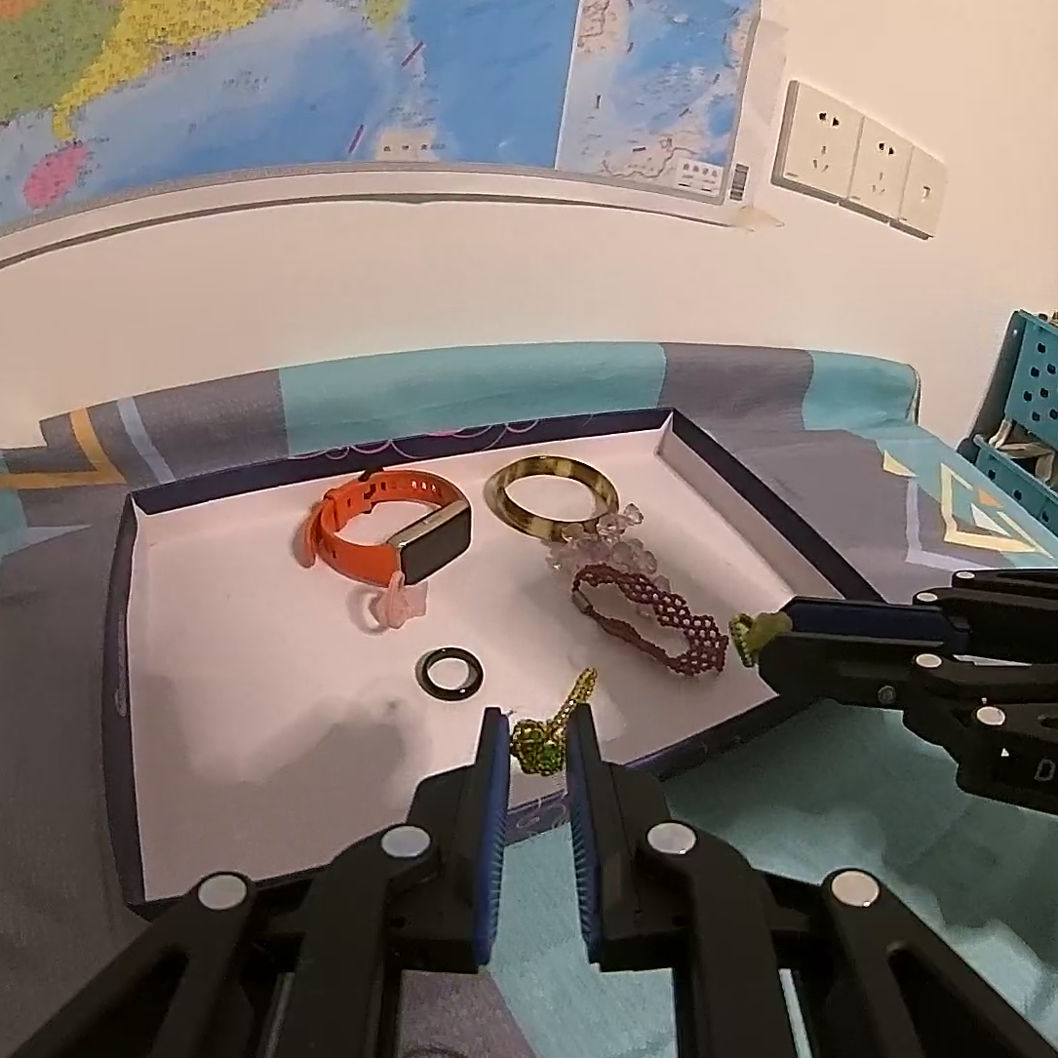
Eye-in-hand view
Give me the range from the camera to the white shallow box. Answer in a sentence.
I'd estimate 186mm.
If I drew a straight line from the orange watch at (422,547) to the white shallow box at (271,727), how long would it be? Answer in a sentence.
That's roughly 93mm.
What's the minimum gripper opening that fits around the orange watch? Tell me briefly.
roughly 70mm
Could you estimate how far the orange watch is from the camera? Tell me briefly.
Somewhere near 238mm.
